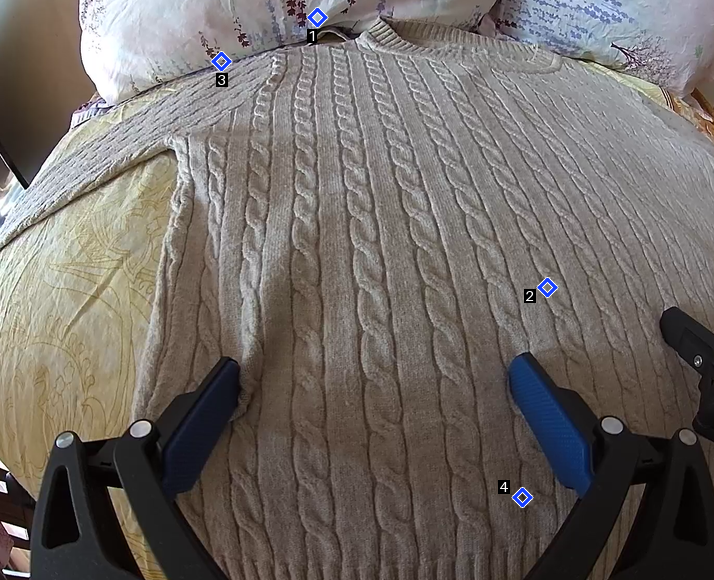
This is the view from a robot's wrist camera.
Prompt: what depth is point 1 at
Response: 0.236 m

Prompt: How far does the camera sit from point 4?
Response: 0.083 m

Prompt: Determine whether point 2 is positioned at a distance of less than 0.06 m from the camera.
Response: No

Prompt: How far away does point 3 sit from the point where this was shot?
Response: 0.272 m

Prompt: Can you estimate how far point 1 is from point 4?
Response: 0.395 m

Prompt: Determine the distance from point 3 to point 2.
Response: 0.384 m

